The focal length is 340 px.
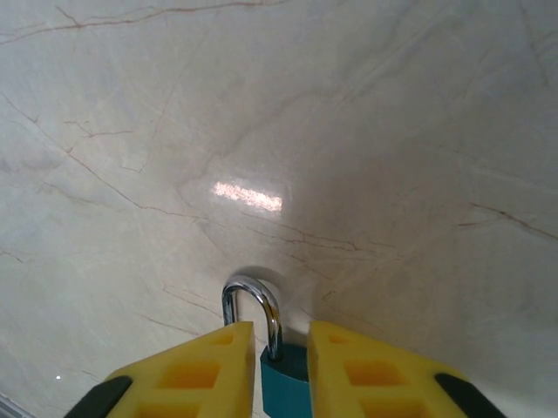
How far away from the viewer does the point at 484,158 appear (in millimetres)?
63

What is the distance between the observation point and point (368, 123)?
0.07m

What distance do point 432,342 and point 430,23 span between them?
0.07 metres

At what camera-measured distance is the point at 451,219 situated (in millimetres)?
70

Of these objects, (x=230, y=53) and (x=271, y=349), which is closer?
(x=230, y=53)

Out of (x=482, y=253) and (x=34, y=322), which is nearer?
(x=482, y=253)

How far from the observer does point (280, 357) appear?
0.10 m

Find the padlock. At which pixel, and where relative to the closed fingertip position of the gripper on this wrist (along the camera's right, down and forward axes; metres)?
(283, 387), offset (0.001, 0.015, 0.004)

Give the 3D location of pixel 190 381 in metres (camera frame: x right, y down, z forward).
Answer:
(-0.018, 0.037, 0.073)

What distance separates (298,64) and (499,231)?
52mm

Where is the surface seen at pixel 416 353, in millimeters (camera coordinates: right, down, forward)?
(36, 37, 88)

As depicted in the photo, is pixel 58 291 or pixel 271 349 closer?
pixel 271 349

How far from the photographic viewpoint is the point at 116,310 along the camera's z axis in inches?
5.40

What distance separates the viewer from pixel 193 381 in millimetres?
73

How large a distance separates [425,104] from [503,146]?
16 mm

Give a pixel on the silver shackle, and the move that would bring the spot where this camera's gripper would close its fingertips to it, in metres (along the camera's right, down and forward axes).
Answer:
[254,305], offset (-0.008, -0.006, 0.011)

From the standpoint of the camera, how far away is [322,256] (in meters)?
0.09

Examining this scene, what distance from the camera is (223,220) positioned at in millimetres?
95

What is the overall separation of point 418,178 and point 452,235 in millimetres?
14
